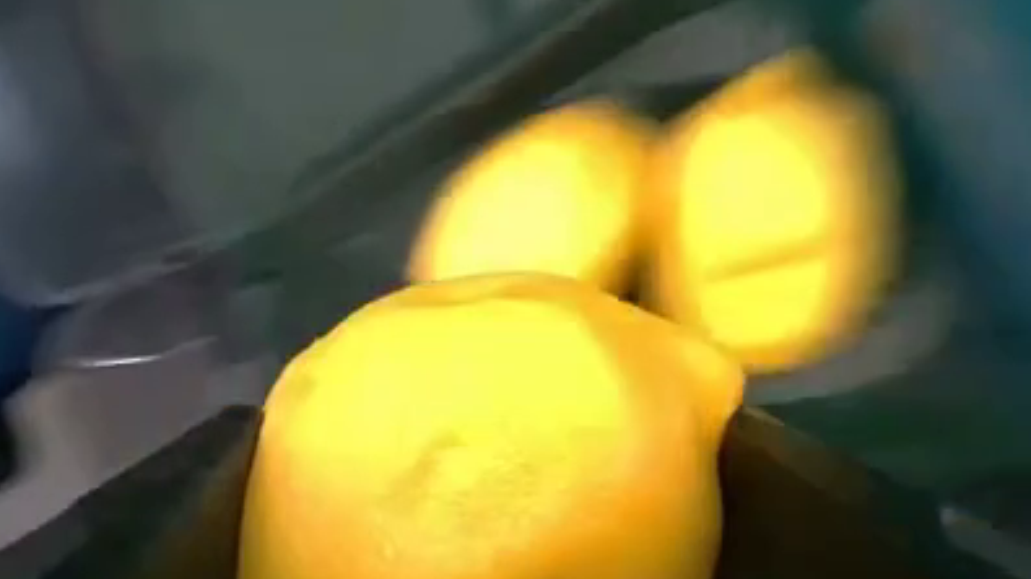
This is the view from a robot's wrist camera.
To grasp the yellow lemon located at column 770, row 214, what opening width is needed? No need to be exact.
5 cm
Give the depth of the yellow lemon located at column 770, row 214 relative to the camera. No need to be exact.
18 cm
